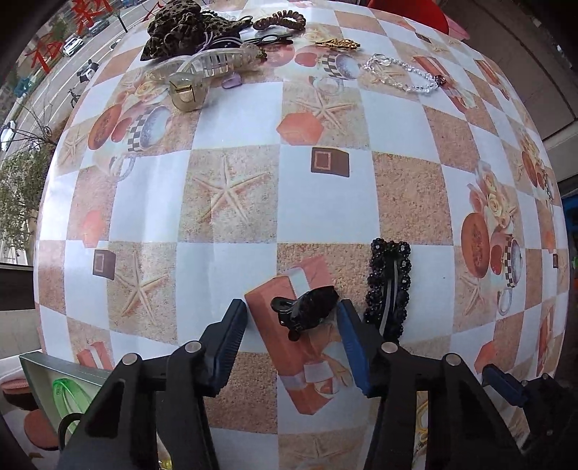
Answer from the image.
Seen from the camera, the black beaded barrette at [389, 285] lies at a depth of 0.122 m.
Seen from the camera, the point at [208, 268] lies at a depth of 0.127 m.
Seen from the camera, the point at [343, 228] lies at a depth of 0.133 m.
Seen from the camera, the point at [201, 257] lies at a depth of 0.128 m.
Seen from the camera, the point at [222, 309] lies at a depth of 0.125 m.
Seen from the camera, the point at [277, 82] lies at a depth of 0.146 m.
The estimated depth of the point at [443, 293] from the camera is 0.130 m.
